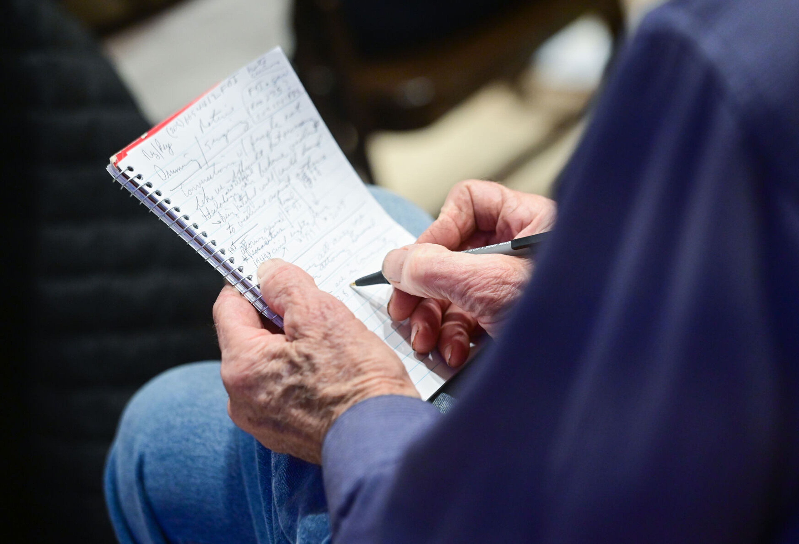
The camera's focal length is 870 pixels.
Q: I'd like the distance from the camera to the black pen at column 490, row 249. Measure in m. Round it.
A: Estimated at 0.46 meters.
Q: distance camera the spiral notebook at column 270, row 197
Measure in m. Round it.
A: 0.46 meters from the camera.
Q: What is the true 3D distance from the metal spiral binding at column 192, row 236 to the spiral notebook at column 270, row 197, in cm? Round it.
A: Looks like 5 centimeters.
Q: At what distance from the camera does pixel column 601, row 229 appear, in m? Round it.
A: 0.28 meters.
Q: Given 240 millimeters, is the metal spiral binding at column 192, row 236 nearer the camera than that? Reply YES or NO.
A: NO
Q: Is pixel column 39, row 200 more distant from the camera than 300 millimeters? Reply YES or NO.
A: YES
